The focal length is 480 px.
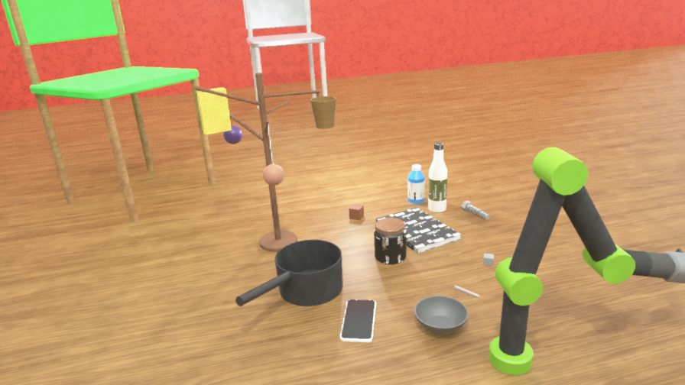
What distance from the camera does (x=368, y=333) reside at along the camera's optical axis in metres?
1.067

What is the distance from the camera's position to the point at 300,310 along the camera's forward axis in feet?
3.842

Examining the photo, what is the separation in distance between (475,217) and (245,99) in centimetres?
82.4

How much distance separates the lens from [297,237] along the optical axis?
1.497 m

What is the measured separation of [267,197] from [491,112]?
1599 millimetres

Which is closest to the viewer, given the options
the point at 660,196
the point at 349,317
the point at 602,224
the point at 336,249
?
the point at 602,224

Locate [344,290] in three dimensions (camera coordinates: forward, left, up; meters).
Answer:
(1.238, -0.005, -0.252)

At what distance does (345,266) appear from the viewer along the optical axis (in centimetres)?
134.3

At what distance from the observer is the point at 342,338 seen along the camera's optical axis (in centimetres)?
105.8

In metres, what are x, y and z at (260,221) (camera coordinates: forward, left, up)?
(1.644, 0.279, -0.097)

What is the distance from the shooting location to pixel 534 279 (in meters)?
0.864

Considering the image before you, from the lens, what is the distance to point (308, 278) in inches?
45.32

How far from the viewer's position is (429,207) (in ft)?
5.422

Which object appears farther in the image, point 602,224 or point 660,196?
point 660,196

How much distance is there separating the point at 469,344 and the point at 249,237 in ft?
2.551

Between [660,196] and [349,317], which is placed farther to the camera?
[660,196]

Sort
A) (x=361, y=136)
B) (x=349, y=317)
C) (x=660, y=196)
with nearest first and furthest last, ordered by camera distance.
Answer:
(x=349, y=317), (x=660, y=196), (x=361, y=136)

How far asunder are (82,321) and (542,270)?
1.170m

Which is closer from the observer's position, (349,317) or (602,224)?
(602,224)

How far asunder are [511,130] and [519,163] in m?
0.513

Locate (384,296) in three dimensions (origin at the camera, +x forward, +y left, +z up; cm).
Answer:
(120.5, -10.4, -26.0)

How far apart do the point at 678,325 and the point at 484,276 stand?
0.423 metres

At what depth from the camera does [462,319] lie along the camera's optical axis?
1.077 meters
